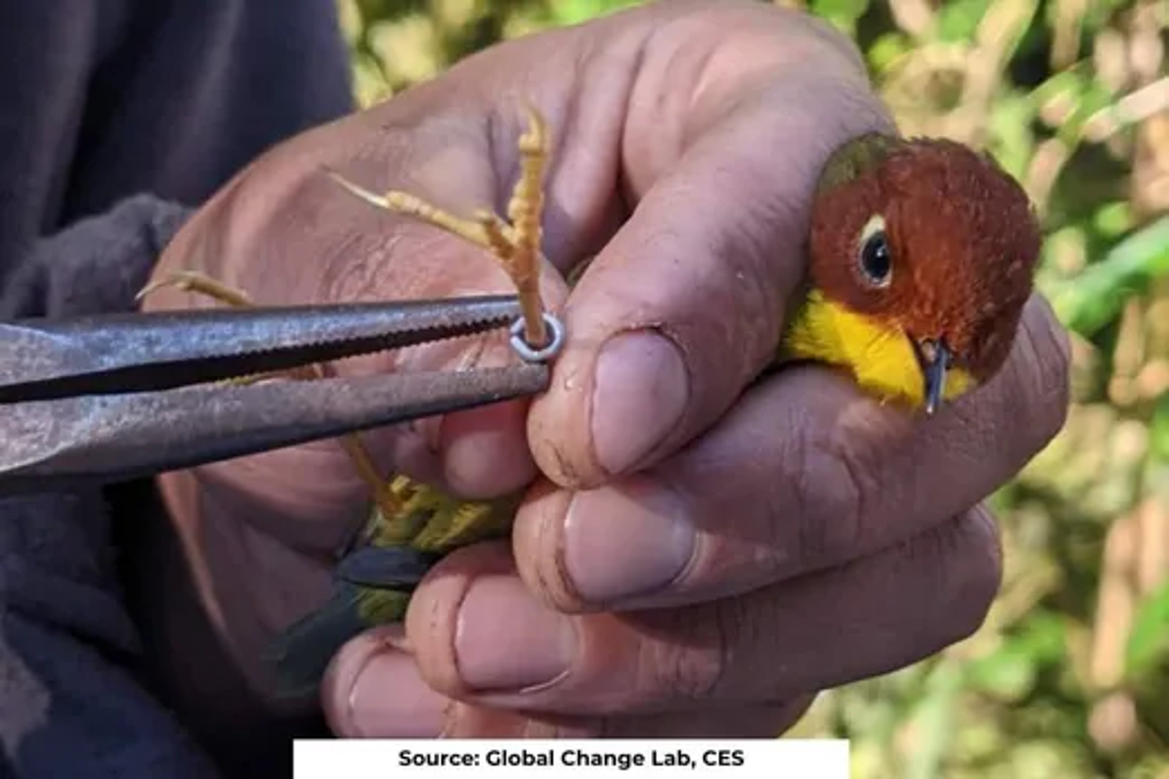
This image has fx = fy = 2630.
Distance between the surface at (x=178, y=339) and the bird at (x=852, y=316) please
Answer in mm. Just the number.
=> 76
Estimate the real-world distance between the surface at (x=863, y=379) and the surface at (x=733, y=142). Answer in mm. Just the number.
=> 28
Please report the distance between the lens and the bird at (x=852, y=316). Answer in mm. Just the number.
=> 272
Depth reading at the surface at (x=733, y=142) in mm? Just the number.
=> 265
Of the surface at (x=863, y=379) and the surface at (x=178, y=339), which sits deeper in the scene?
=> surface at (x=863, y=379)
